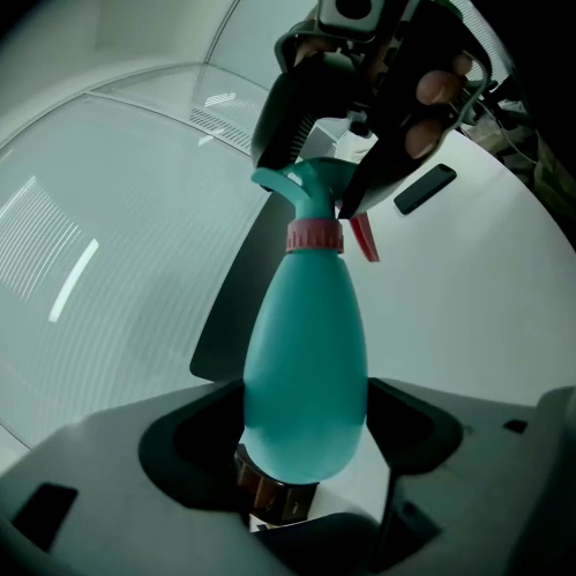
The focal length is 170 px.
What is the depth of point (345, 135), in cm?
111.7
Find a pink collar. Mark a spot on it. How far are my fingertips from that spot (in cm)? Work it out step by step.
Where the fingertips would meet: at (316, 375), depth ≈ 11.0 cm
Pink collar: at (314, 237), depth ≈ 6.6 cm
Forward = object depth − fingertip depth = 6.6 − 11.0 = -4.4 cm
Right of the fingertips ≈ -0.4 cm
Down from the fingertips ≈ -7.6 cm
Total distance = √(forward² + right² + down²) = √((-4.4)² + (-0.4)² + (-7.6)²) = 8.8 cm
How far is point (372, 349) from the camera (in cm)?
28.8
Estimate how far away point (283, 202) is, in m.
0.636
